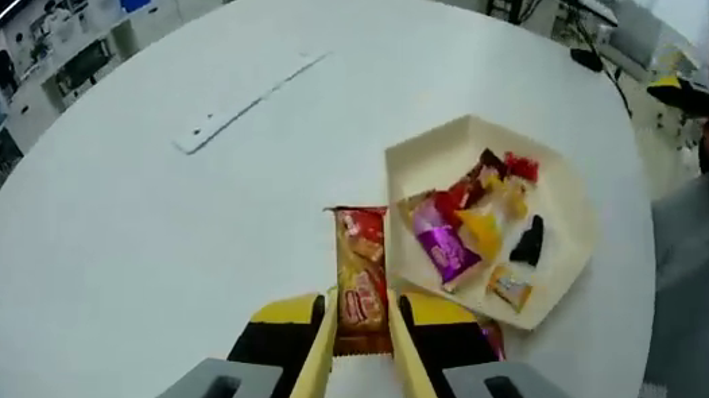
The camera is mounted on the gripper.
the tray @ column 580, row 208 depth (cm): 21.4
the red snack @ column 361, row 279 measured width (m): 0.023
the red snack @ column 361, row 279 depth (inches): 5.3
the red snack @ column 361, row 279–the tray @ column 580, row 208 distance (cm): 22.9
